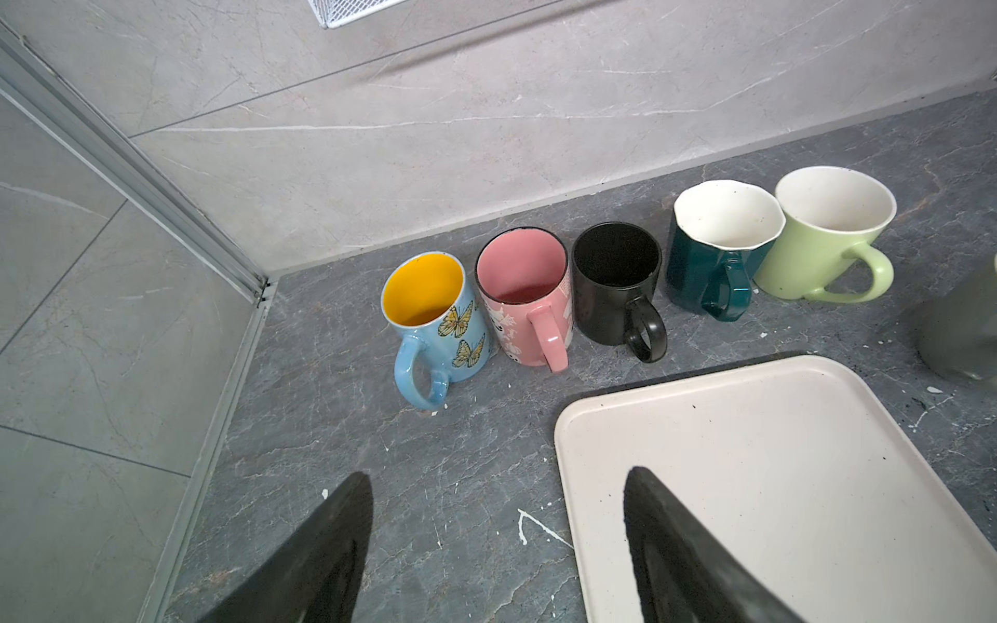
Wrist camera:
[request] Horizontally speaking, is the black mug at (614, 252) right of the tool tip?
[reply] Yes.
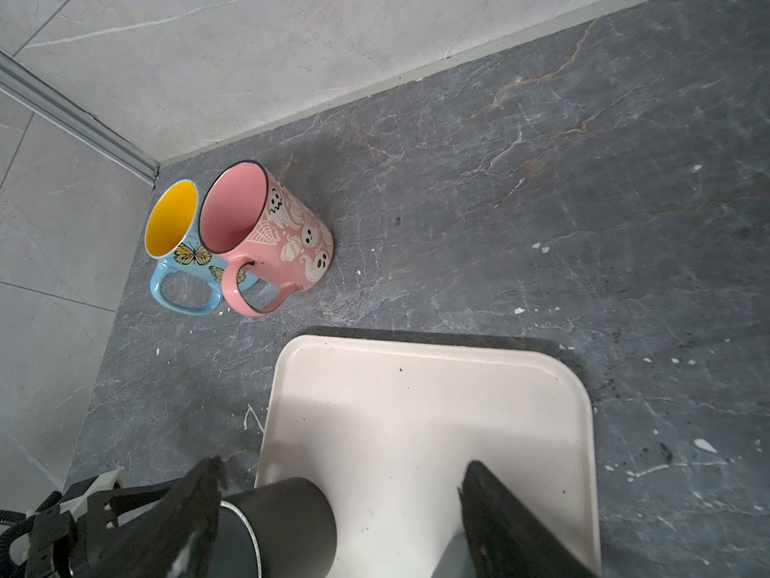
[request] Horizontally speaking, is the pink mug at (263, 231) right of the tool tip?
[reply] No.
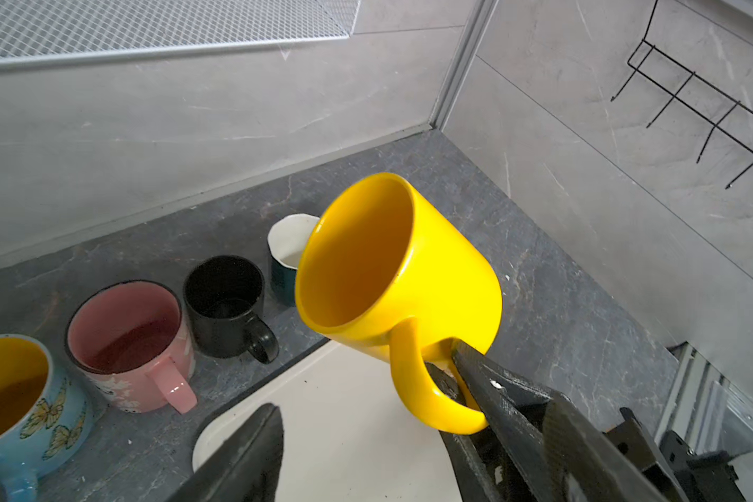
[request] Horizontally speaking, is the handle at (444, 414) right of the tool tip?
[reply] Yes.
